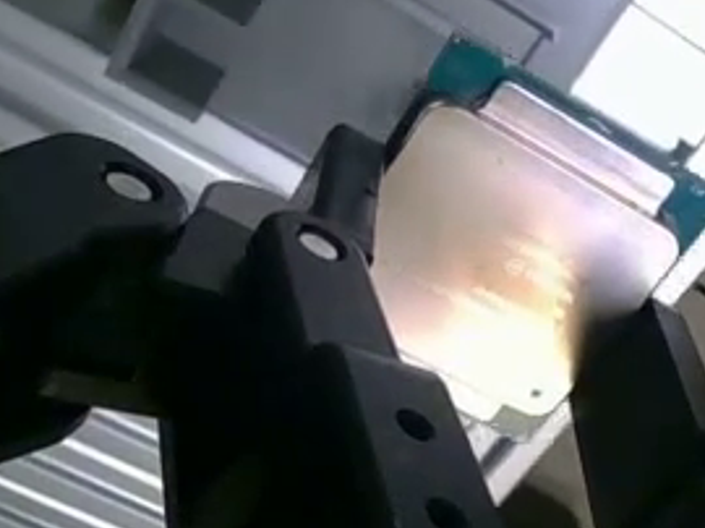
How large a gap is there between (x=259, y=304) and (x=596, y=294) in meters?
0.06

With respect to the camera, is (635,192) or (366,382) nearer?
(366,382)

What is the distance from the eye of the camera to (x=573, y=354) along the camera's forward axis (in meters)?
0.15

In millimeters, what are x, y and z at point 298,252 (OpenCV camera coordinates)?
(-5, -1, 107)

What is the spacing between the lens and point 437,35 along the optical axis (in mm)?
362

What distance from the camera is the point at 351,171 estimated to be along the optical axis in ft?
0.44

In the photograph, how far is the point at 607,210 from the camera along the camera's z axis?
138 millimetres

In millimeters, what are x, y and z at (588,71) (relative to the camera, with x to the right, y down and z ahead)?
(86, -69, 369)

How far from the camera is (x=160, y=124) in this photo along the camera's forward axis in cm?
39.8

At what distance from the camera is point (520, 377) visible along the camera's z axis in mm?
153

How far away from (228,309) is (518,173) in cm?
4.9

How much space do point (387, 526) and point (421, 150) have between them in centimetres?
7.2

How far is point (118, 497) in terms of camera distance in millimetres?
498

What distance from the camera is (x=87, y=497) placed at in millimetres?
500

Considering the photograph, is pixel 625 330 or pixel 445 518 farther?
pixel 625 330

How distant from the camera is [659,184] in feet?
0.45

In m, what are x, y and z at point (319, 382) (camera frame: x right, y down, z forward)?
(-0.003, 0.010, 0.088)

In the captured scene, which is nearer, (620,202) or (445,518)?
(445,518)

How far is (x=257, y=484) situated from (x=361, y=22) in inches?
11.47

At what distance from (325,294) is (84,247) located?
0.02 m
